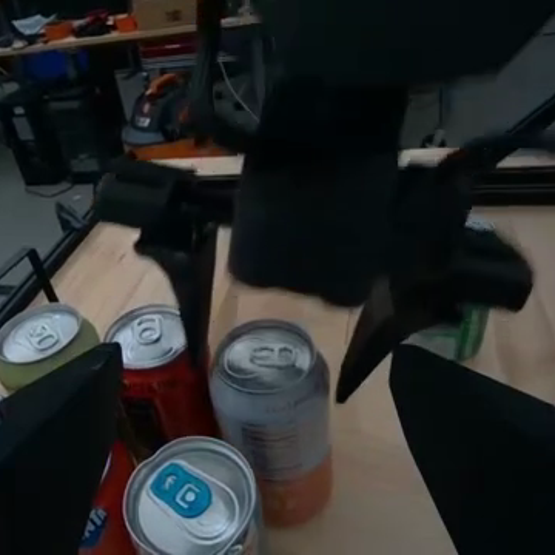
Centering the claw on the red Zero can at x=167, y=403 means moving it four centimetres left and ten centimetres down.
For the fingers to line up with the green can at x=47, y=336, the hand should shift eleven centimetres left.
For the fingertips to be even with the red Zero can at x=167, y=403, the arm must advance fourteen centimetres.
